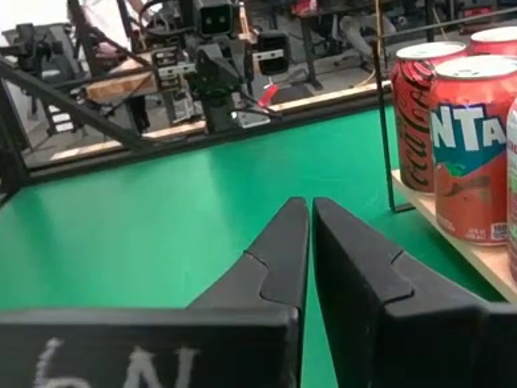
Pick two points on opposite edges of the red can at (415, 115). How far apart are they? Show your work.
True span: about 12.5 cm
Endpoints: (401, 178), (433, 42)
Apparent span = sqrt((433 - 401)^2 + (178 - 42)^2) = 140 px
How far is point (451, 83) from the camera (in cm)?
27.0
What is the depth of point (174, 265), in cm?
46.0
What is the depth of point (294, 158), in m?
0.674
